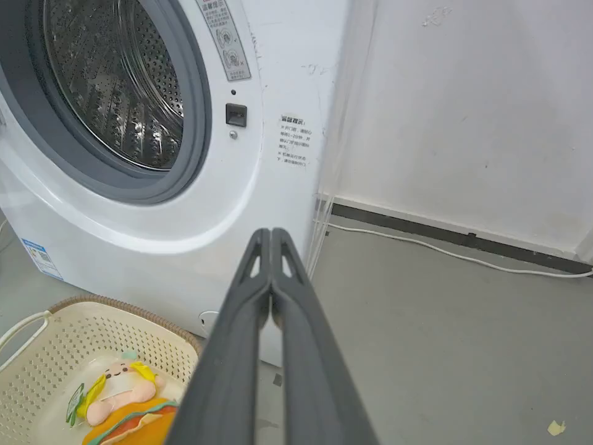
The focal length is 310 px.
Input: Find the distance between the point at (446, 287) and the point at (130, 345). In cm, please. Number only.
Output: 73.7
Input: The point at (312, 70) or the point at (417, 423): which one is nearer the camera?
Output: point at (312, 70)
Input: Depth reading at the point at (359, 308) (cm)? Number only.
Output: 72.6
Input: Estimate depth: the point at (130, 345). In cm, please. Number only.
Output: 53.2
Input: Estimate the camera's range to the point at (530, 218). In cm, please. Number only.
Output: 82.0
